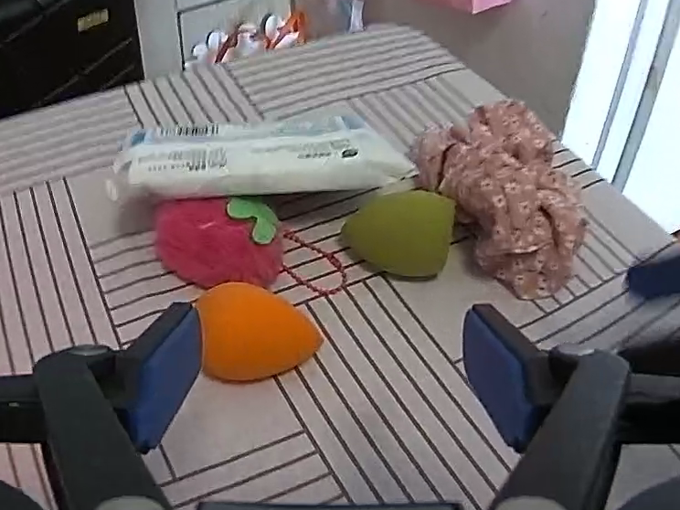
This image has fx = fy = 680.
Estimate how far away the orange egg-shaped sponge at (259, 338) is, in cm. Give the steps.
Real size ~ 3.7 cm
Edge pixels: (254, 285), (264, 379)
Size in the image = sqrt((264 - 254)**2 + (379 - 285)**2) = 95 px
Distance = focal length * real size / size in the image = 680 * 3.7 / 95 = 26.5 cm
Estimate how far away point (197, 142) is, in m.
0.322
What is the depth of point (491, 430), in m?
0.250
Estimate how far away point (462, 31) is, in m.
1.040
